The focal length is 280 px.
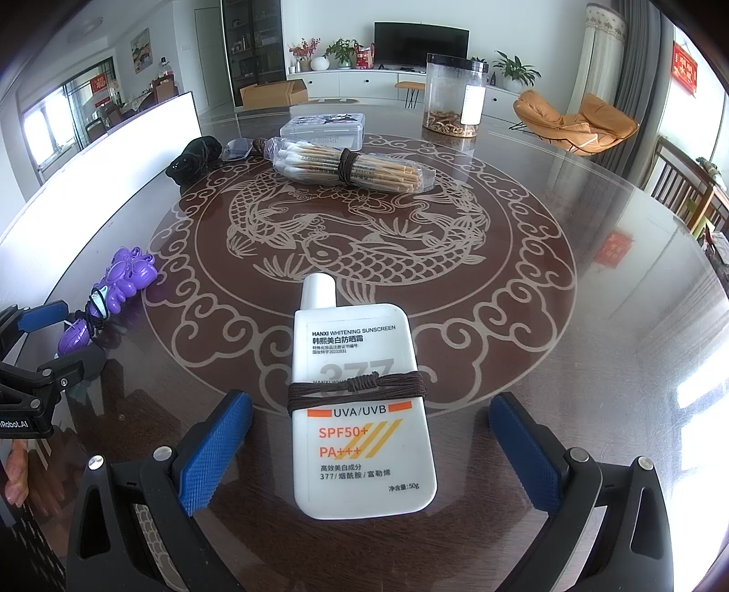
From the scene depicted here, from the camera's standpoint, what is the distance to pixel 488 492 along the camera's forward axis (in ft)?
0.296

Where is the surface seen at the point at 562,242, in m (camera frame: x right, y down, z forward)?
(0.158, -0.057, 0.185)

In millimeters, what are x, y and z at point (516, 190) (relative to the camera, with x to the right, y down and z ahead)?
(146, -121, 231)

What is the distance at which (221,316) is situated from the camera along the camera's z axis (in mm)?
141

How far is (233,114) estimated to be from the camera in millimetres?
479

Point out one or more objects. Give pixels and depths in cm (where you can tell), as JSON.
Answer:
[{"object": "clear plastic box", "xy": [324, 130]}, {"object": "tall clear canister", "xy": [456, 96]}, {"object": "dark brown cord", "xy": [358, 387]}, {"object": "dark round table", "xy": [592, 292], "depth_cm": 15.4}]

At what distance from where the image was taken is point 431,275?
0.159 m

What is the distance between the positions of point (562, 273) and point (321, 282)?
163 millimetres

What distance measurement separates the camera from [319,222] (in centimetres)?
18.9

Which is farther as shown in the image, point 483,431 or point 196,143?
point 196,143

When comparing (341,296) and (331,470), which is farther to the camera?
(341,296)

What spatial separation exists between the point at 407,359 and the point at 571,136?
1828mm

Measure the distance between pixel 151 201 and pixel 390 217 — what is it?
0.282m

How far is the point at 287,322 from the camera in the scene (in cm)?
13.9

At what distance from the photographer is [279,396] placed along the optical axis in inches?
4.58

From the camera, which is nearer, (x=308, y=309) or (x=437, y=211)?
(x=308, y=309)

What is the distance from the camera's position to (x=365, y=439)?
3.52 inches

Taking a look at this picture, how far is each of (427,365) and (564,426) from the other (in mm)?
78
